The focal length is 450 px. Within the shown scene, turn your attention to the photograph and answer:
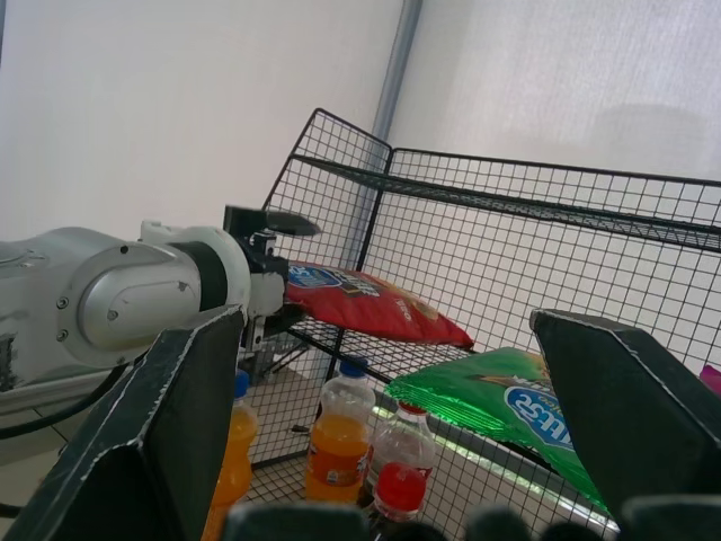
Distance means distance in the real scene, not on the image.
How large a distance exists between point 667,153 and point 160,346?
2.362 ft

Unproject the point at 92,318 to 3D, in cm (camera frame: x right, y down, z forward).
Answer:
(-11.5, 2.1, 19.1)

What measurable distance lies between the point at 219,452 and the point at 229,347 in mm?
20

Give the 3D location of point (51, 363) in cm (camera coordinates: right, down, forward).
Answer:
(-12.7, 3.9, 18.3)

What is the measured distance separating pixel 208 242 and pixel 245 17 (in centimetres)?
55.1

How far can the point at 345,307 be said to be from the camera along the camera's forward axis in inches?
13.40

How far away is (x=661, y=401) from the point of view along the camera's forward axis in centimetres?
6.4

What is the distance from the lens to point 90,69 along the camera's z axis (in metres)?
0.54

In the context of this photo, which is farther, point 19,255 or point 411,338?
point 411,338

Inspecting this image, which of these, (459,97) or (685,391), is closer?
(685,391)

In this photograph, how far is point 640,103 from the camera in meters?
0.63

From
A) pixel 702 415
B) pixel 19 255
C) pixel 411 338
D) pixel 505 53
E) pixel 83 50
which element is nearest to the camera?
pixel 702 415

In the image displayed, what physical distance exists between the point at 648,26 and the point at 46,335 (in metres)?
0.80

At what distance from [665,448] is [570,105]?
2.446ft

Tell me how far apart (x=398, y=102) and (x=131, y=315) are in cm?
79.9

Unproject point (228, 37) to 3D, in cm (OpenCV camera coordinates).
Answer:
(-18.9, -34.4, 65.1)

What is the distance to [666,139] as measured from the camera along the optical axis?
1.984 ft

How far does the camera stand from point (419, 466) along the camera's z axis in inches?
15.05

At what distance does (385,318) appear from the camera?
0.35m

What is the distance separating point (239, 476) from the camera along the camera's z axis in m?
0.34

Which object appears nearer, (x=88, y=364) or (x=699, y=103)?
(x=88, y=364)

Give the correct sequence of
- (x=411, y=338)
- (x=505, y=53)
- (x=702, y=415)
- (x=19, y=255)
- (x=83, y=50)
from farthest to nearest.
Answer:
(x=505, y=53)
(x=83, y=50)
(x=411, y=338)
(x=19, y=255)
(x=702, y=415)

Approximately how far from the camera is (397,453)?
1.233 ft
